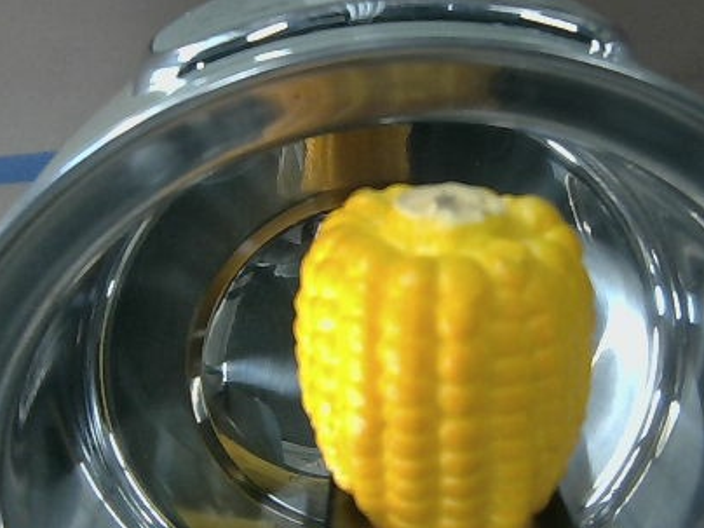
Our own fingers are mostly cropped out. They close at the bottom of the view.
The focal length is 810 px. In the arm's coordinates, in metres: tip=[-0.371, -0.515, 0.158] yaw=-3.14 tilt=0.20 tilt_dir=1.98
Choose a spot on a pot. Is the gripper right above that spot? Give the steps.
Pot: at (100, 443)
Where the gripper would land: (440, 513)
Offset right in the picture ≈ -0.090 m
Offset up in the picture ≈ -0.033 m, ignoring height (the point only appears above the landing spot because of the viewpoint)
Picture right, in the arm's axes = (cos(yaw), sin(yaw)) = (cos(-3.14), sin(-3.14)) = (-1.000, -0.002)
Picture up, in the arm's axes = (-sin(yaw), cos(yaw)) = (0.002, -1.000)
Move = offset right × picture right + offset up × picture up = -0.090 × (-1.000, -0.002) + (-0.033) × (0.002, -1.000) = (0.090, 0.033) m
Target = tip + move = (-0.371, -0.515) + (0.090, 0.033) = (-0.281, -0.482) m
Length of the move = √(0.090² + 0.033²) = 0.096 m
Lined up (within 0.02 m)? 0.096 ≥ 0.02, so no
